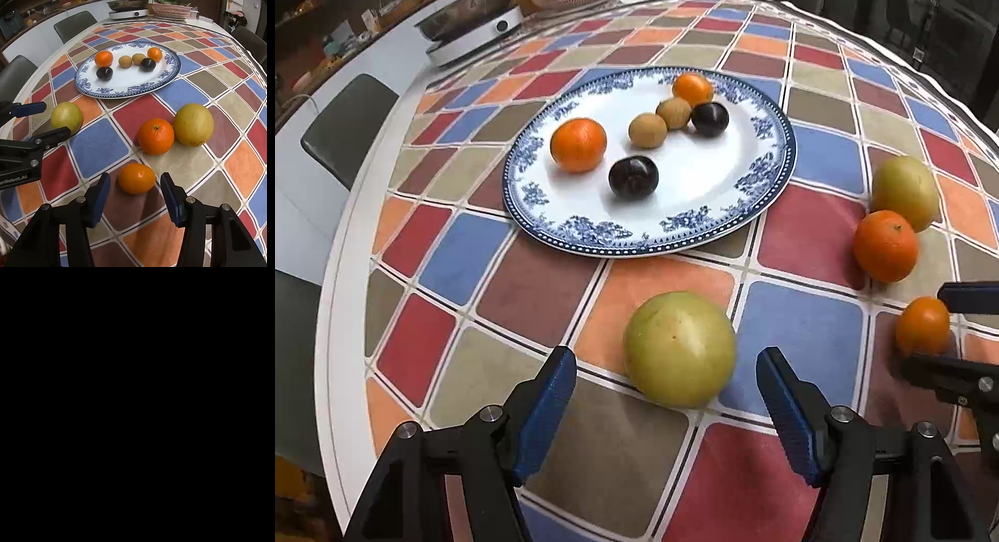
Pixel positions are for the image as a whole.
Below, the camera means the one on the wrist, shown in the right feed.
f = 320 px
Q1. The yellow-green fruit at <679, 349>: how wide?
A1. Around 0.044 metres

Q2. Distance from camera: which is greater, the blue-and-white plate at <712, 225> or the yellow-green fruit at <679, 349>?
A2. The blue-and-white plate

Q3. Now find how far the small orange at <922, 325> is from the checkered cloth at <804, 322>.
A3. Around 0.064 metres

